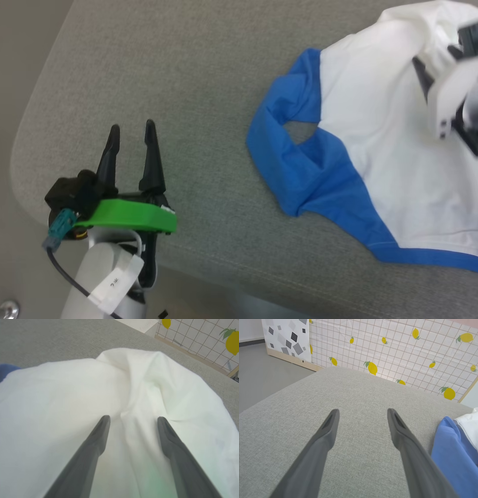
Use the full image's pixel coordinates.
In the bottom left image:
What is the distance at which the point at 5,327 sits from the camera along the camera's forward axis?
0.719 feet

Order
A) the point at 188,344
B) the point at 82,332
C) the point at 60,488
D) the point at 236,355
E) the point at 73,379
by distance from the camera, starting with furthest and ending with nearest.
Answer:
the point at 188,344 > the point at 236,355 > the point at 82,332 > the point at 73,379 > the point at 60,488

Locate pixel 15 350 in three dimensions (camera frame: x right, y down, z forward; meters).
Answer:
(-0.157, -0.088, 0.191)

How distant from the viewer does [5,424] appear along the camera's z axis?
112mm

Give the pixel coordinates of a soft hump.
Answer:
(143, 368)

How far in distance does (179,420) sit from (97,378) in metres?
0.089

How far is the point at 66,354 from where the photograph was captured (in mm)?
189

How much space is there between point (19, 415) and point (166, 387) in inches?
5.38

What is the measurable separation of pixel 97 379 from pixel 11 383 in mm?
82

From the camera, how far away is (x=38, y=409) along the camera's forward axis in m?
0.117

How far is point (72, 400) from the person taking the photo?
121 millimetres

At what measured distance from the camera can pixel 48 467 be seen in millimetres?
103

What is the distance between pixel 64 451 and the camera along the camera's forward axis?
109 mm

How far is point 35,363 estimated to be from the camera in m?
0.179

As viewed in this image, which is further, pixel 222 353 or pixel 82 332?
pixel 222 353

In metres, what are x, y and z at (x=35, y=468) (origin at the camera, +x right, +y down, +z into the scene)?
(-0.067, 0.048, 0.102)

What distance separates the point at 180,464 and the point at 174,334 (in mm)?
751

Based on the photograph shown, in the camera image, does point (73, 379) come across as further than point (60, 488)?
Yes
